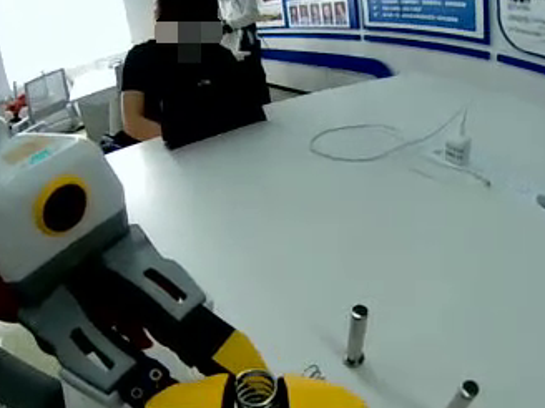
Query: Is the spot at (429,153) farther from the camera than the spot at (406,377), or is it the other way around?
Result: the spot at (429,153)
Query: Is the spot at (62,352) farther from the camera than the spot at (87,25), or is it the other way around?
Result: the spot at (87,25)
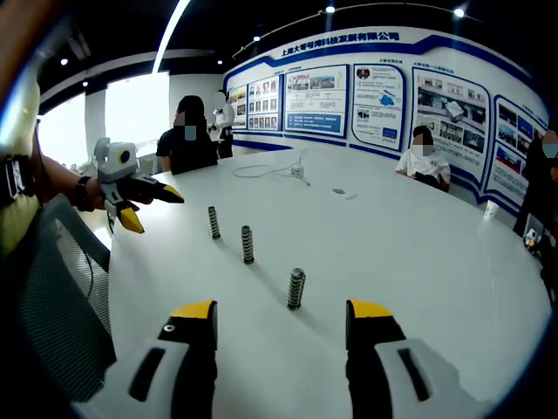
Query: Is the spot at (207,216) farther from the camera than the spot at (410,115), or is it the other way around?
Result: the spot at (410,115)
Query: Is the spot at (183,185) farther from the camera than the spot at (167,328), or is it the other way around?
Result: the spot at (183,185)
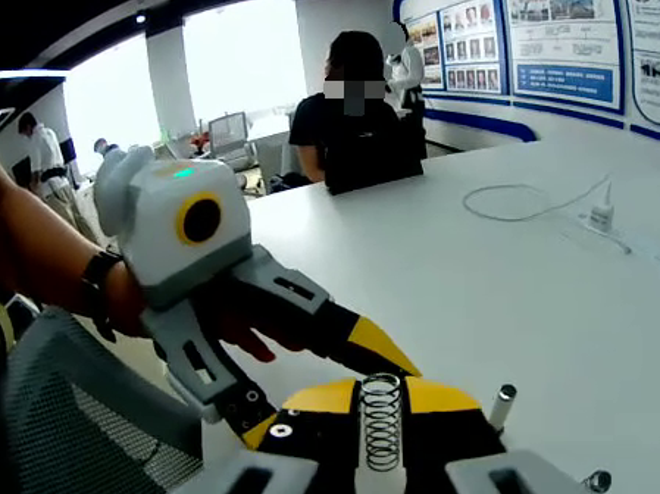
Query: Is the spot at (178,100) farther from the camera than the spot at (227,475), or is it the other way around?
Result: the spot at (178,100)
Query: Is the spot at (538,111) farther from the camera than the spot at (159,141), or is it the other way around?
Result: the spot at (159,141)
